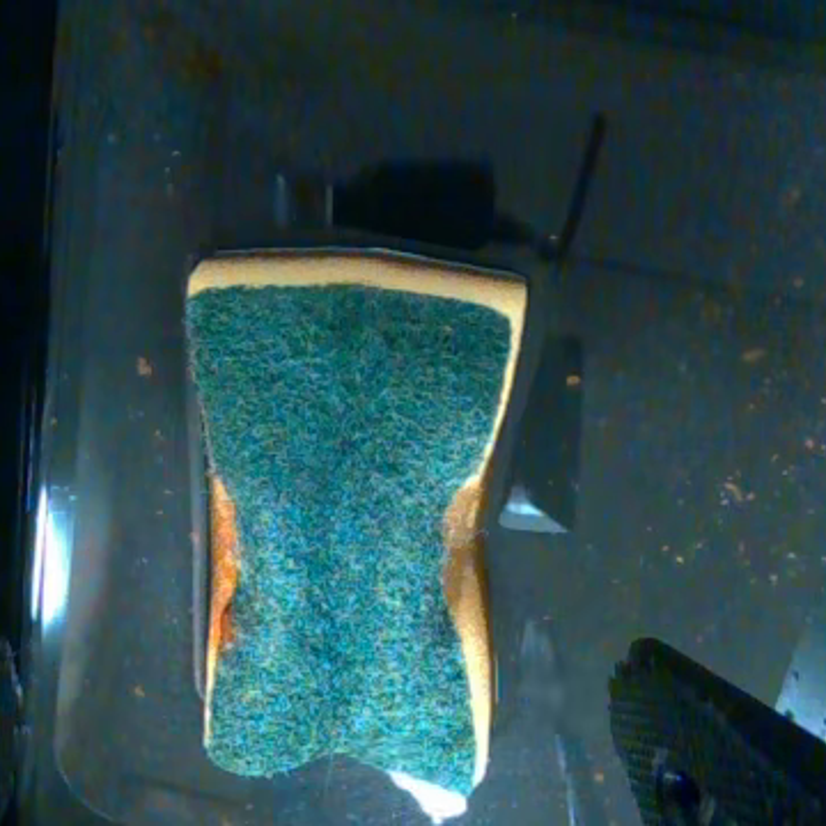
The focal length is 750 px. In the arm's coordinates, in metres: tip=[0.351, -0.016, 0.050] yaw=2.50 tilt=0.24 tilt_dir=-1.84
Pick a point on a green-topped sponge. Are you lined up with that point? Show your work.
Green-topped sponge: at (345, 528)
Where the gripper would land: (325, 579)
Gap right in the image: about 0.003 m
Gap up in the image: about 0.009 m
Image right, in the arm's axes = (cos(yaw), sin(yaw)) = (cos(2.50), sin(2.50)) = (-0.801, 0.598)
Image up, in the arm's axes = (-sin(yaw), cos(yaw)) = (-0.598, -0.801)
Move = gap right * image right + gap up * image up = 0.003 * (-0.801, 0.598) + 0.009 * (-0.598, -0.801) = (-0.008, -0.005) m
Goal = tip + move = (0.351, -0.016) + (-0.008, -0.005) = (0.343, -0.021) m
Length of the move = sqrt((-0.008)^2 + (-0.005)^2) = 0.009 m
Lined up (within 0.02 m)? 0.009 < 0.02, so yes
